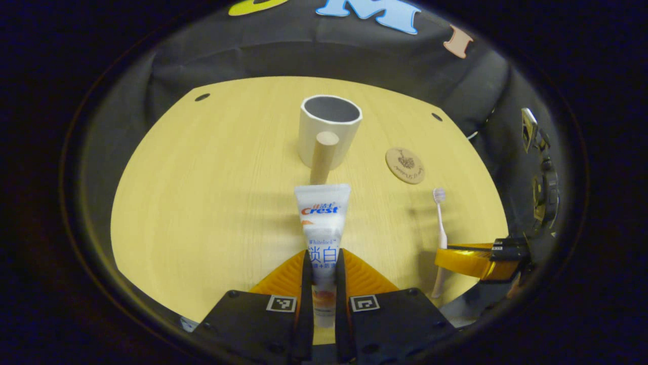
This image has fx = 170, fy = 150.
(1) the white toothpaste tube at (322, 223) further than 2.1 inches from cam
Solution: Yes.
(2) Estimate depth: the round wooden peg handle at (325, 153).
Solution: Approximately 16 centimeters.
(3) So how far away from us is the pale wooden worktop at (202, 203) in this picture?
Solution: Approximately 19 centimeters.
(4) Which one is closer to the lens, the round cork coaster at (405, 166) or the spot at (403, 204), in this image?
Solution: The spot at (403, 204).
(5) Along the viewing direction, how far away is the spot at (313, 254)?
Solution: Approximately 12 centimeters.
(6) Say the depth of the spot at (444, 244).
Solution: Approximately 16 centimeters.
